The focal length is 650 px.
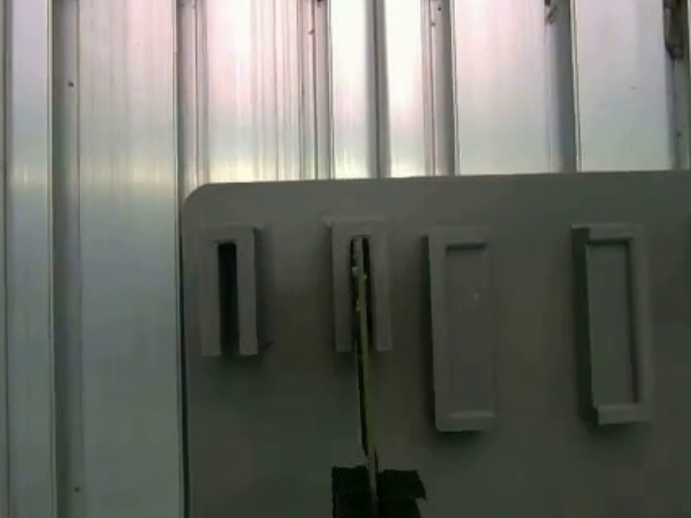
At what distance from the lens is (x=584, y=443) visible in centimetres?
20.0

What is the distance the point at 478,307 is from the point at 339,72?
8.6 centimetres

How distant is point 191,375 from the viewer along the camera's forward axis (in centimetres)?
19.6

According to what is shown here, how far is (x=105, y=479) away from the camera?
199 millimetres

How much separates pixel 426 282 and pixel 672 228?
0.261 feet

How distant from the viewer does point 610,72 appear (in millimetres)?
210

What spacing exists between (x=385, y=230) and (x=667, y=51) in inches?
4.72

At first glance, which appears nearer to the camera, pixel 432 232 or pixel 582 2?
pixel 432 232

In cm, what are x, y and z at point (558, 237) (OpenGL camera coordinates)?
(6.5, 0.7, -19.9)

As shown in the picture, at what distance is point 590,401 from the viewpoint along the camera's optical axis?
0.19 m

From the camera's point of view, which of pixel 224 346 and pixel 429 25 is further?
pixel 429 25

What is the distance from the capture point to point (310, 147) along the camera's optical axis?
0.20 metres

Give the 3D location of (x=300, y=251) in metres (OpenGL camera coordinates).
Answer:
(-0.014, 0.002, -0.195)

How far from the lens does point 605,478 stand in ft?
0.66

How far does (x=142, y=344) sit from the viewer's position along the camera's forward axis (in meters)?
0.20

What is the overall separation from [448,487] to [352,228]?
84mm

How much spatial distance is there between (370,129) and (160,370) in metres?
0.10

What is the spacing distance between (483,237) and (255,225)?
0.222ft

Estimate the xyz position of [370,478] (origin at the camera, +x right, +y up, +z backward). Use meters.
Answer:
(0.006, -0.051, -0.152)

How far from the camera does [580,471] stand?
0.655 ft
